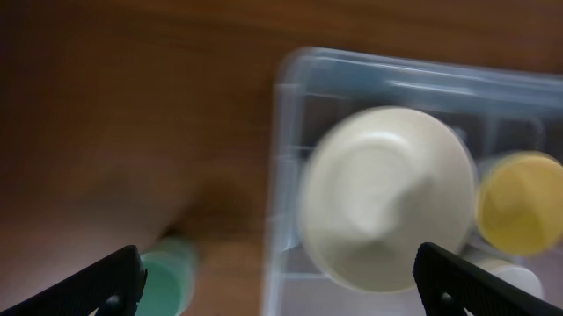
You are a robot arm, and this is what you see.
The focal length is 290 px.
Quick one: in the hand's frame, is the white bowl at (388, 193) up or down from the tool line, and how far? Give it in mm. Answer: down: 123 mm
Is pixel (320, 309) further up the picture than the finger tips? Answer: no
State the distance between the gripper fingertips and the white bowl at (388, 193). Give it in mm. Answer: 291 mm
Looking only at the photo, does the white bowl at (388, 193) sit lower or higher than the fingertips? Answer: higher
